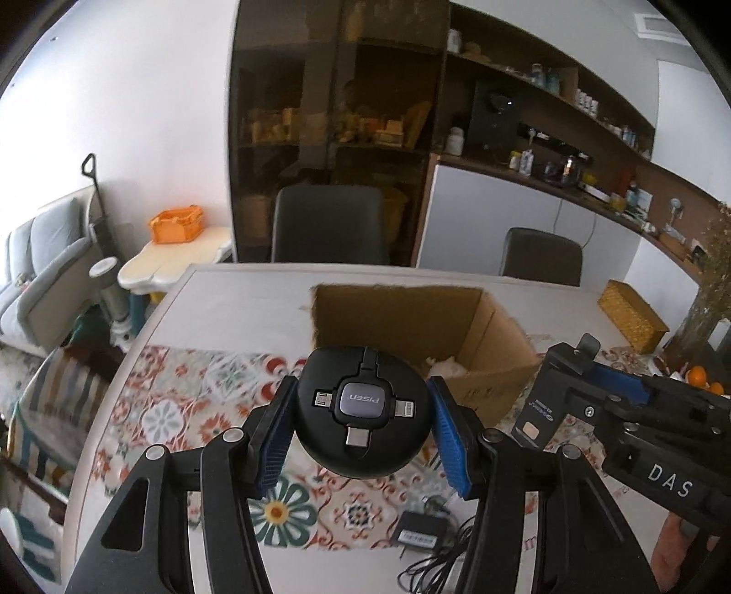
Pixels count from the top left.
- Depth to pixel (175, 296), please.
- roughly 0.517 metres
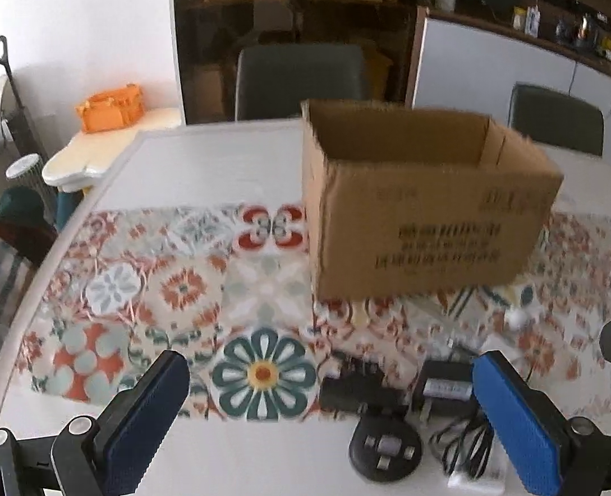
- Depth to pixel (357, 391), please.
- roughly 0.241 metres
